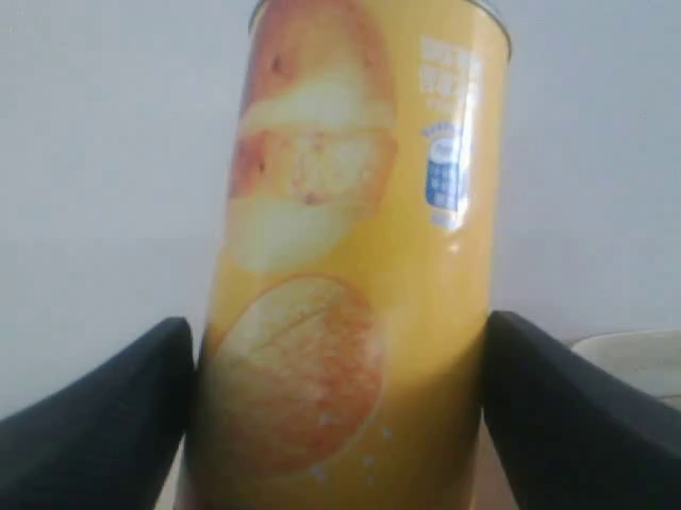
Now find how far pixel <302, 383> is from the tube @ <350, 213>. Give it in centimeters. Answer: approx. 3.2 cm
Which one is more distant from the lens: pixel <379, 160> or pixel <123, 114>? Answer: pixel <123, 114>
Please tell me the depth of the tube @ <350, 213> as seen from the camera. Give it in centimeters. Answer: approx. 9.9 cm
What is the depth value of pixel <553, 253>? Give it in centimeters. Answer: approx. 26.8 cm
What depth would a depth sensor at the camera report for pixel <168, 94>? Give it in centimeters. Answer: approx. 29.5 cm
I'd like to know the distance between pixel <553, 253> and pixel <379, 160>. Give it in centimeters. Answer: approx. 19.8 cm
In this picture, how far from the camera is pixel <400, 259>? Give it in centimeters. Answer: approx. 9.8 cm
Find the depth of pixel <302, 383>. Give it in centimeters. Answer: approx. 9.4 cm
